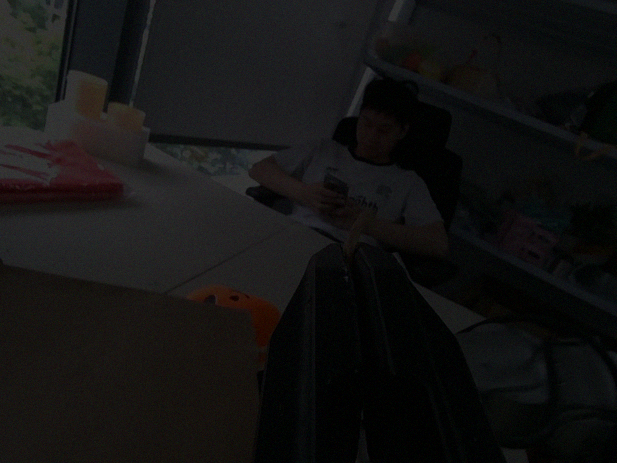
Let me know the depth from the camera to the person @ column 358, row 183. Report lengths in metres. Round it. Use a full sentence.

The person @ column 358, row 183 sits 1.22 meters from the camera.

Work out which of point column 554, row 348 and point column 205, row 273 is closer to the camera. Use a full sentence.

Checking point column 554, row 348 against point column 205, row 273, the one with less depth is point column 554, row 348.

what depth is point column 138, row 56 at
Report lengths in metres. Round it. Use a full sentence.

The distance between the lens and point column 138, row 56 is 0.94 meters.

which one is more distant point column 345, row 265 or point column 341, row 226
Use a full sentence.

In terms of distance to the camera, between point column 345, row 265 and point column 341, row 226 the larger belongs to point column 341, row 226.

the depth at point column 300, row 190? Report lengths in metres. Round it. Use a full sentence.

Relative to the camera, point column 300, row 190 sits at a depth of 1.12 meters.

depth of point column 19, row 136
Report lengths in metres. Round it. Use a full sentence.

The depth of point column 19, row 136 is 0.53 meters.

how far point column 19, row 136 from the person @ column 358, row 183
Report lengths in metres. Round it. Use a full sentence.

Going straight from point column 19, row 136 to the person @ column 358, row 183 covers 0.89 meters.

